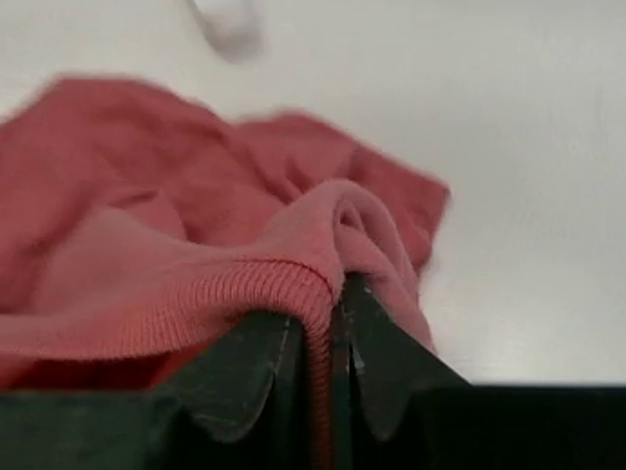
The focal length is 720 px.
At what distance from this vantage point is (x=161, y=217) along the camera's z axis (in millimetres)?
383

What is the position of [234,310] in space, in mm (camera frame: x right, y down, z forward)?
(-13, 12, 117)

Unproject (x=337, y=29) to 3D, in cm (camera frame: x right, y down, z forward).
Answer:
(1.5, -12.7, 43.2)

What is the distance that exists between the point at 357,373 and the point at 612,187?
0.392 metres

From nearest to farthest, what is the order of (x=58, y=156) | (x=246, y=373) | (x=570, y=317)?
(x=246, y=373), (x=58, y=156), (x=570, y=317)

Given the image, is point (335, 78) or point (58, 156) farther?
point (335, 78)

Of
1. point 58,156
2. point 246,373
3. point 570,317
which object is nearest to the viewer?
point 246,373

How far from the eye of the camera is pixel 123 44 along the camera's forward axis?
0.418 metres

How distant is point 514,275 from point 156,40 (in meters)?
0.255

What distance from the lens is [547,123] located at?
1.432 feet

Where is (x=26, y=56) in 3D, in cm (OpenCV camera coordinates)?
(-16.9, -10.5, 41.2)

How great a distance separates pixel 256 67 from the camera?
42.4 cm

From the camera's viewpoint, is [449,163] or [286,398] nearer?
[286,398]

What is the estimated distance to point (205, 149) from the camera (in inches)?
15.59

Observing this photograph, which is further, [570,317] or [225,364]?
[570,317]

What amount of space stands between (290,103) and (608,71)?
205 millimetres

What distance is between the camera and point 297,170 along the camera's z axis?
40.4 cm

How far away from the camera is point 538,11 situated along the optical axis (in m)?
0.447

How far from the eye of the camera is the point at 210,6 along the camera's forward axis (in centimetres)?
40.6

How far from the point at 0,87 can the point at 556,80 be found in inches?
13.25

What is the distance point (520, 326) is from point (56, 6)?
0.333 m

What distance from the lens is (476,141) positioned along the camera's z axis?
0.431m

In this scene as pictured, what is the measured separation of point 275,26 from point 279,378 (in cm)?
36.9
